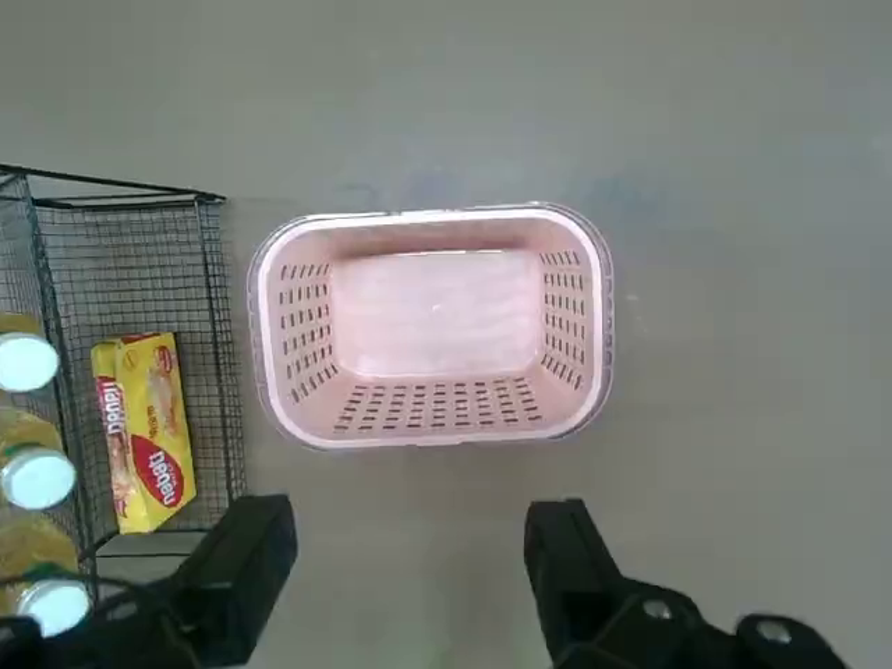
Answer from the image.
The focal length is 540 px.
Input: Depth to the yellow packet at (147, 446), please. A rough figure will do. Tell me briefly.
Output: Somewhere near 563 mm.
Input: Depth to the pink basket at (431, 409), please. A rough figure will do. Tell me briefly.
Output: Somewhere near 536 mm.
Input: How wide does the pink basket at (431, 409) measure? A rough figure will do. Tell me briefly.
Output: Probably around 197 mm.
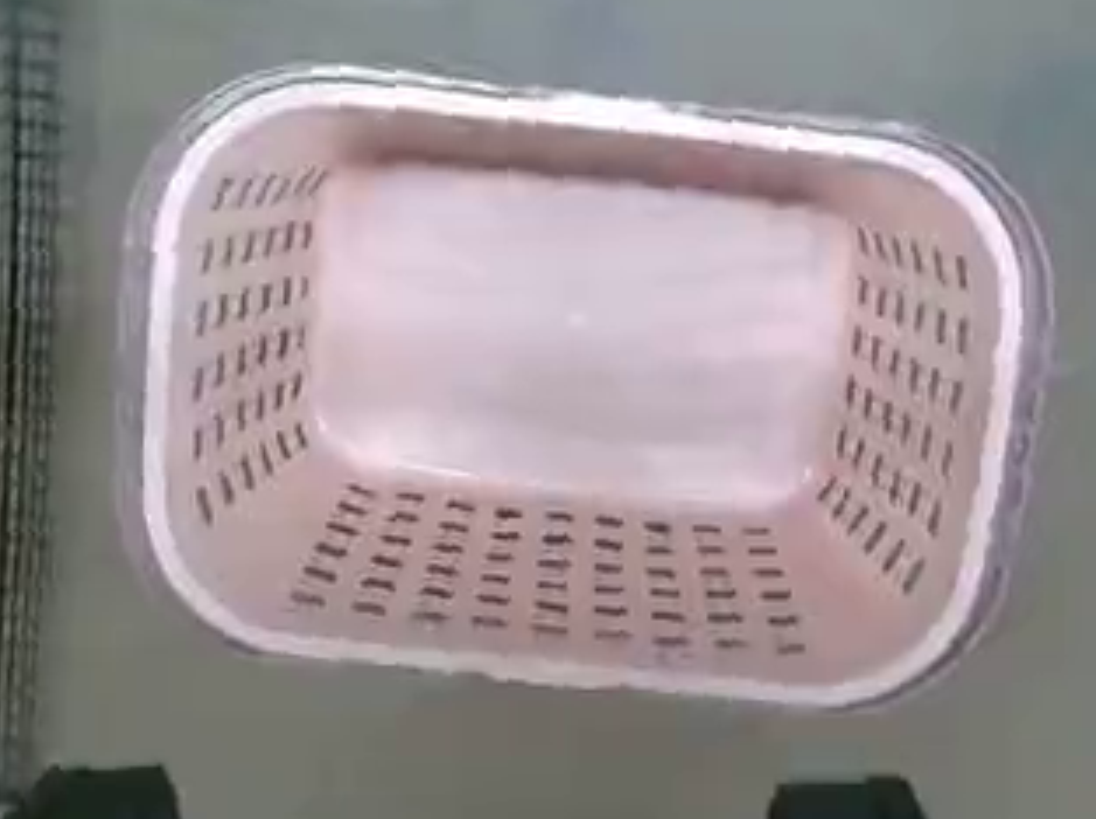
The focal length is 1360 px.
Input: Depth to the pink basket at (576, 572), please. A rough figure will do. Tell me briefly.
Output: Somewhere near 548 mm.
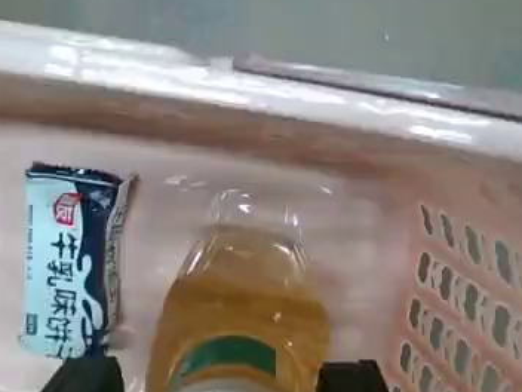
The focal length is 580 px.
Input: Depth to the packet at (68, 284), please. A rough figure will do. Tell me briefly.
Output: Somewhere near 262 mm.
